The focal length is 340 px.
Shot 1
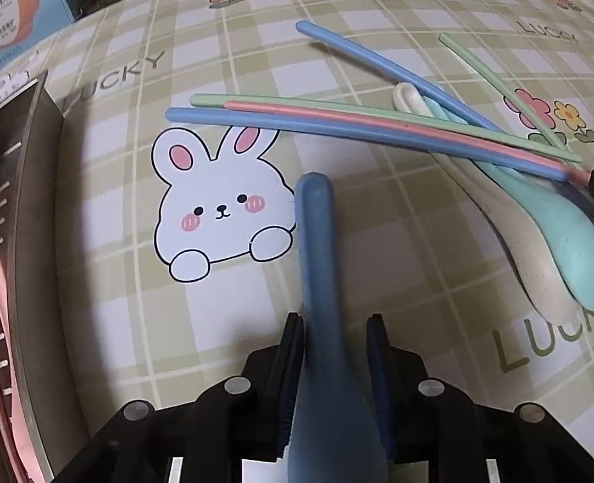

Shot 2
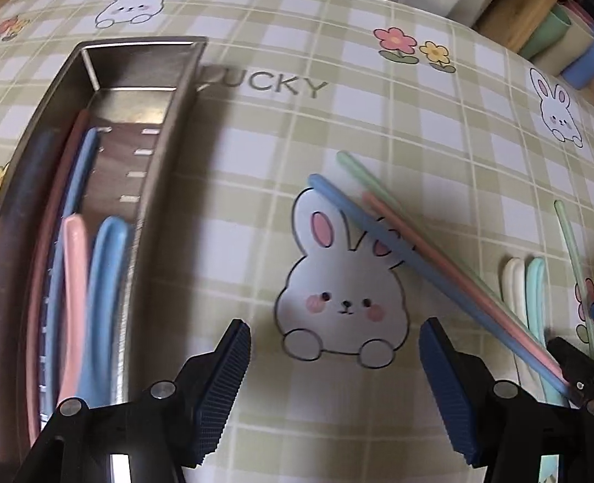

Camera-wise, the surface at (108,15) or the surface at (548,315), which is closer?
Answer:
the surface at (548,315)
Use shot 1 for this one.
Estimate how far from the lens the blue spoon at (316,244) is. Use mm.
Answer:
134 mm
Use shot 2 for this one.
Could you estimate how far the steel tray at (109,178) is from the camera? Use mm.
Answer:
176 mm
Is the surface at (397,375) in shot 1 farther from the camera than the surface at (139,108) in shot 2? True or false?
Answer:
false
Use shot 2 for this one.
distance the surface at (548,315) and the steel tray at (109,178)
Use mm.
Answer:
297 mm
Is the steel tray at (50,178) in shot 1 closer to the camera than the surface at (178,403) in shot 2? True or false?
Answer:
false
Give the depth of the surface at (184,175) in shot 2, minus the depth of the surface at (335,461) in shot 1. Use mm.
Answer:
87 mm
